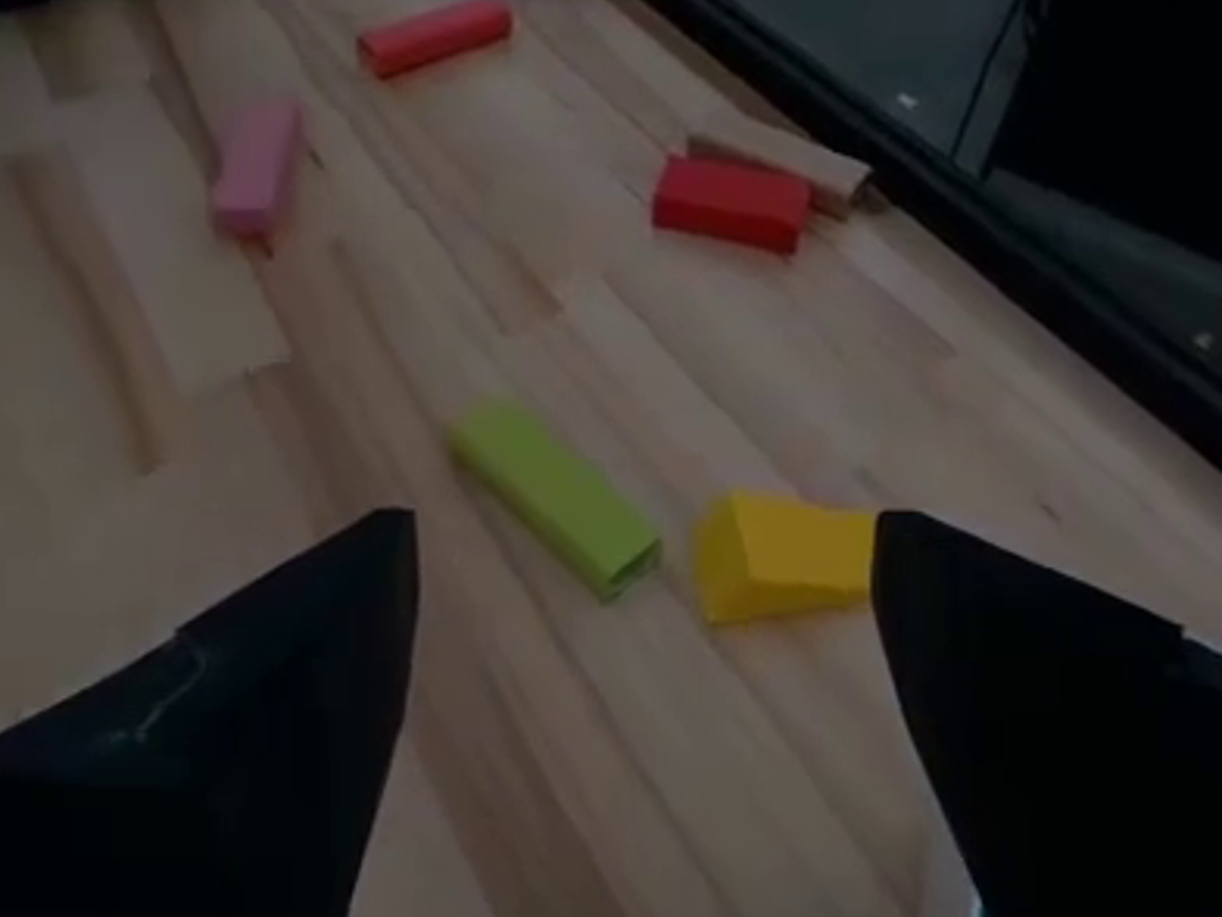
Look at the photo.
1. If I tell someone standing where the camera is to look right of the pink bar located at (254,163) to find the yellow block located at (780,559), is that correct advice?
[A] no
[B] yes
[B] yes
2. Seen from the camera, does reaching the green bar located at (556,497) from its left put the hand between the yellow block located at (780,559) and the green bar located at (556,497)?
[A] yes
[B] no
[B] no
3. If the pink bar located at (254,163) were slid straight up to the top edge of the photo, would it still be in the right half?
[A] yes
[B] no
[B] no
4. Reading the picture downward from its upper edge, which comes last, the pink bar located at (254,163) or the yellow block located at (780,559)?
[A] the pink bar
[B] the yellow block
[B] the yellow block
